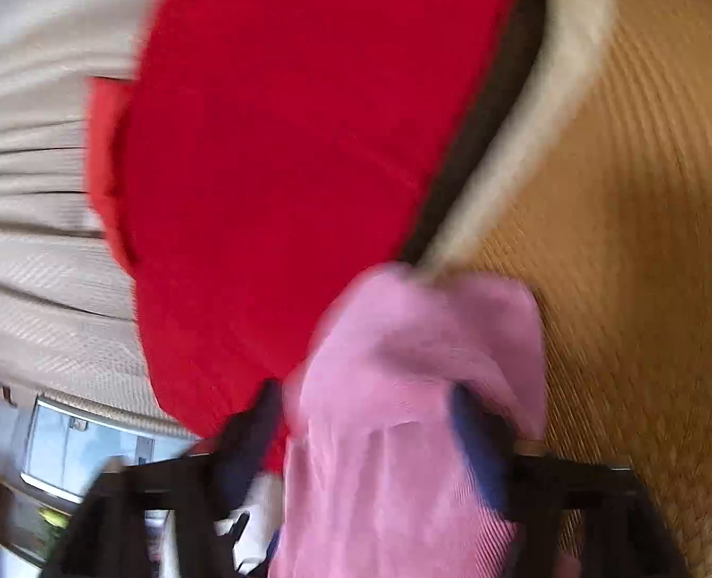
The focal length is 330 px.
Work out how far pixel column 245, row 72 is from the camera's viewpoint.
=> about 22.3 cm
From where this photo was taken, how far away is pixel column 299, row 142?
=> about 23.5 cm
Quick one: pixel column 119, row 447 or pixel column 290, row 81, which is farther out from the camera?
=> pixel column 119, row 447
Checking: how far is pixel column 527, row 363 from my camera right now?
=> about 11.9 cm
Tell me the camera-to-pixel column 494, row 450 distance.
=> about 7.0 cm
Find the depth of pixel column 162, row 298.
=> about 49.3 cm
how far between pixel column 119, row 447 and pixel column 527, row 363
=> about 162.3 cm
